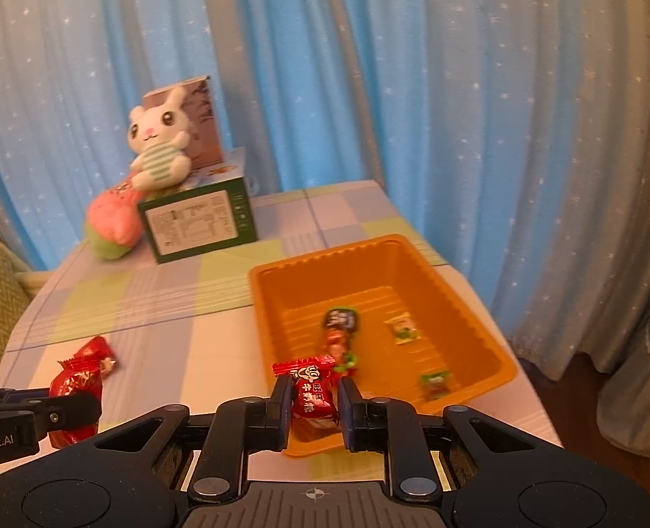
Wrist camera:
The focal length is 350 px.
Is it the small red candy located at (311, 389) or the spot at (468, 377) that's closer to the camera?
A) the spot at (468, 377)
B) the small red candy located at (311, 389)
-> B) the small red candy located at (311, 389)
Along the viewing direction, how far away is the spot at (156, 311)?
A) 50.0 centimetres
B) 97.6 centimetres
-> A) 50.0 centimetres
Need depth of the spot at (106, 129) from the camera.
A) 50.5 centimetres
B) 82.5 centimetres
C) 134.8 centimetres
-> B) 82.5 centimetres
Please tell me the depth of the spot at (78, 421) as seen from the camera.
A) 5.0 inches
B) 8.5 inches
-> A) 5.0 inches
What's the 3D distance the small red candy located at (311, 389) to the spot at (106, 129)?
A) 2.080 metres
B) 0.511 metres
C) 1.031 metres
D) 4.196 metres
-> C) 1.031 metres
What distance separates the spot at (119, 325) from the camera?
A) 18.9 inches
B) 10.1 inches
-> A) 18.9 inches
